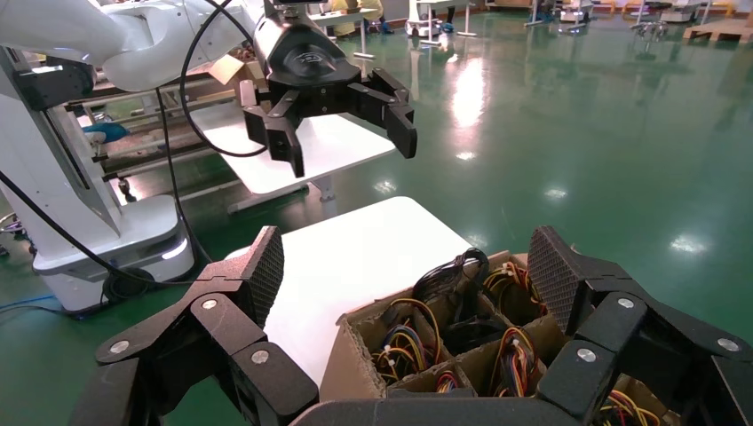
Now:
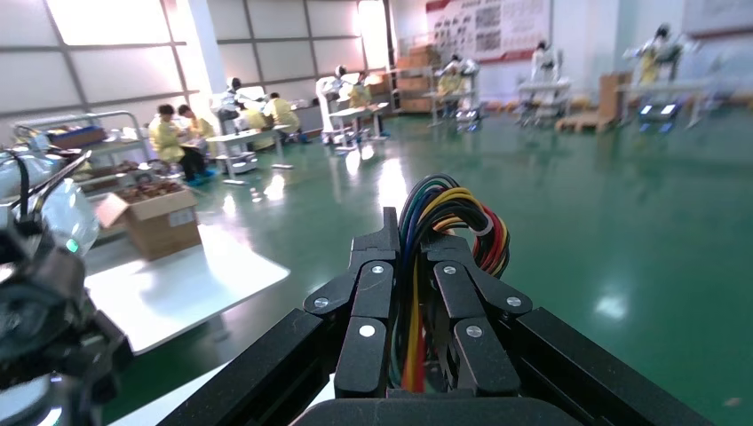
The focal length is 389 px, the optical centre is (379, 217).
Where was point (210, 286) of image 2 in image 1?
[320, 149]
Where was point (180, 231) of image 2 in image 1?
hidden
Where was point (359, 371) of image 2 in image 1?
on the gripper
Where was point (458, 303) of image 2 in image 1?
on the gripper
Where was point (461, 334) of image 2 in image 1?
on the gripper
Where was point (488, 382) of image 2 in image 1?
on the gripper
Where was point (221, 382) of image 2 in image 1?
on the gripper
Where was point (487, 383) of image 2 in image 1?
on the gripper
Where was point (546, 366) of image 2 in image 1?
on the gripper
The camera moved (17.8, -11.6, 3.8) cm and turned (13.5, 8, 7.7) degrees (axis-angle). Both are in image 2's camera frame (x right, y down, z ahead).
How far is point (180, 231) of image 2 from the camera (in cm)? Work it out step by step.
Match in image 1: hidden, so can't triangulate
Depth by eye ≈ 182.1 cm
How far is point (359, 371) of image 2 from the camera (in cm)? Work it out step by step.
Match in image 1: it moves with the camera, so can't triangulate
Depth by eye ≈ 7.8 cm
